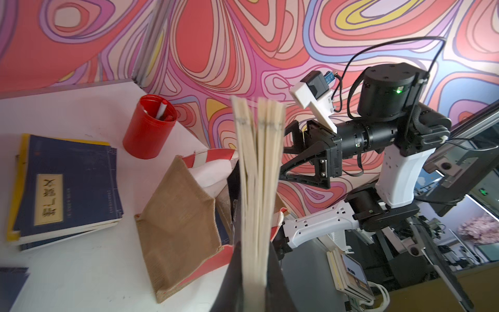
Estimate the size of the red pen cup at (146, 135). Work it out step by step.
Real size ≈ 18.4 cm
Endpoints: (138, 157), (162, 98)
Apparent size = sqrt((162 - 138)^2 + (157 - 98)^2) = 64 px
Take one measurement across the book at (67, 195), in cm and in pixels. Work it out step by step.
Real size ≈ 19.1 cm
Endpoints: (63, 236), (73, 140)
Apparent size = sqrt((73 - 63)^2 + (236 - 140)^2) = 97 px
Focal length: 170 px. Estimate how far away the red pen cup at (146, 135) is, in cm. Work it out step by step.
Depth = focal length * real size / apparent size = 170 * 18.4 / 64 = 48.9 cm
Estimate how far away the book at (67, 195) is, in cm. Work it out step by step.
Depth = focal length * real size / apparent size = 170 * 19.1 / 97 = 33.5 cm
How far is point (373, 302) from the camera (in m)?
0.804
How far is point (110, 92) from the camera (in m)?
0.615
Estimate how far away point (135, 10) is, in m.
0.571
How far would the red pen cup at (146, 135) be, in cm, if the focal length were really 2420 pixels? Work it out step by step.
Depth = focal length * real size / apparent size = 2420 * 18.4 / 64 = 695.8 cm
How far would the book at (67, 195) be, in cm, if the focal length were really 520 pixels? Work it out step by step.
Depth = focal length * real size / apparent size = 520 * 19.1 / 97 = 102.4 cm
